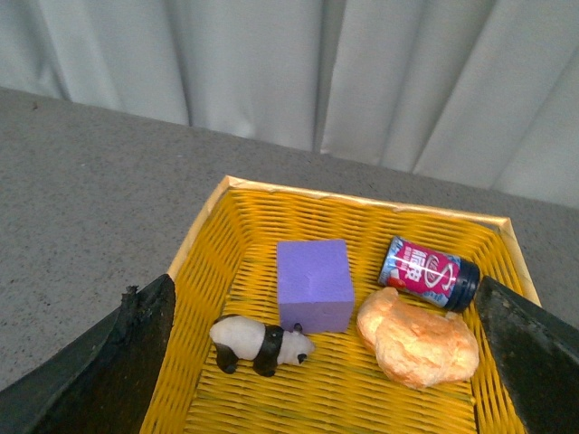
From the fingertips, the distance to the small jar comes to 23.4 cm.
